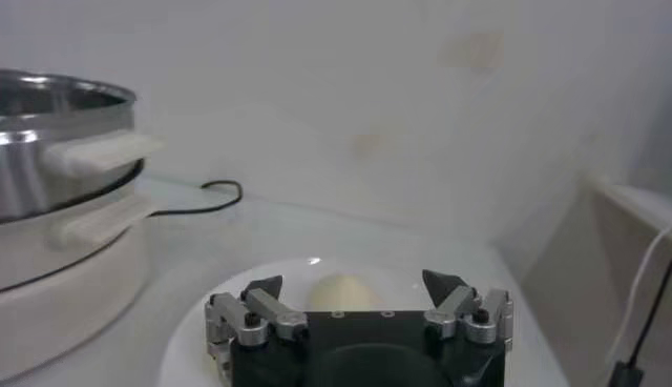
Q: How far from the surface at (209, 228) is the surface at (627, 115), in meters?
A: 0.721
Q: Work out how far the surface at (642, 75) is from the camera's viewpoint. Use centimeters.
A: 53.1
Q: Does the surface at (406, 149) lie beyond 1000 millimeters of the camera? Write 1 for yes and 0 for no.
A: 0
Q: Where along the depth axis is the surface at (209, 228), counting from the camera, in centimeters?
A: 61.1
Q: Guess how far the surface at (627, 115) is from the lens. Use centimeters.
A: 55.1
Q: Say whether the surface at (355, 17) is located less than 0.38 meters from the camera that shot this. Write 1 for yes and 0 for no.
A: 0
